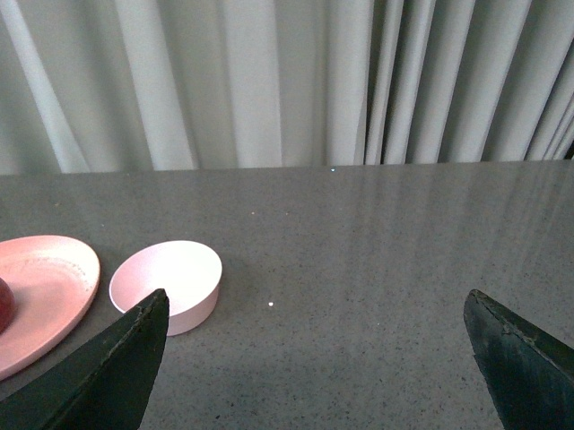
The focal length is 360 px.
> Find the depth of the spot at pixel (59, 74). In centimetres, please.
Around 60.4 centimetres.
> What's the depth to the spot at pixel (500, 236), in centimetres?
51.1 centimetres or so.
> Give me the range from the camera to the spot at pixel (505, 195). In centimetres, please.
The spot at pixel (505, 195) sits about 62.0 centimetres away.
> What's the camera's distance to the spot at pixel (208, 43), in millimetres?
Close to 614 millimetres.
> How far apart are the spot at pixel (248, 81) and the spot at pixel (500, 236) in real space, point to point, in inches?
Estimated: 18.6 inches.
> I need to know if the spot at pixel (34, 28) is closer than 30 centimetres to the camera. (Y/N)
N
